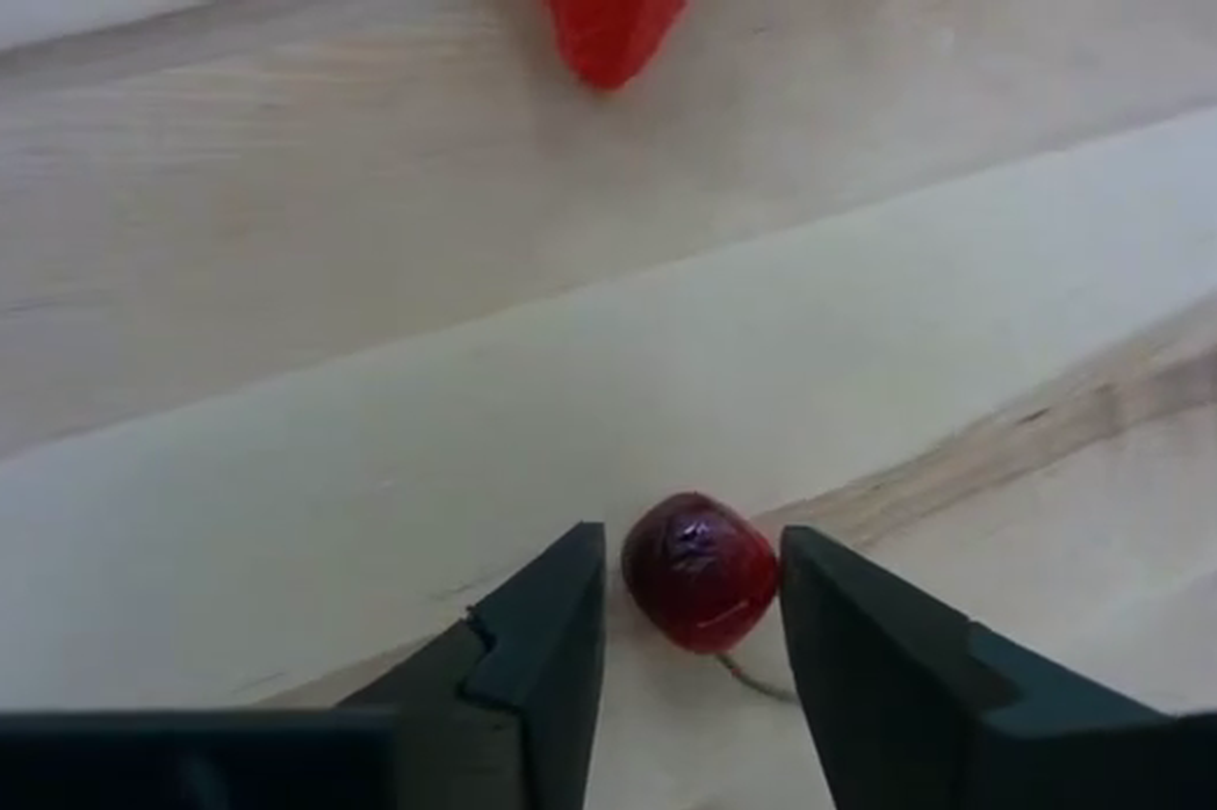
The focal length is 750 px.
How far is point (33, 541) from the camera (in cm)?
10.3
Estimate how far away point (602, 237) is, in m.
0.118
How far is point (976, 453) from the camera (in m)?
0.136
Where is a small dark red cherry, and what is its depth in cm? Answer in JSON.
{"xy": [695, 569], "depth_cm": 10.4}
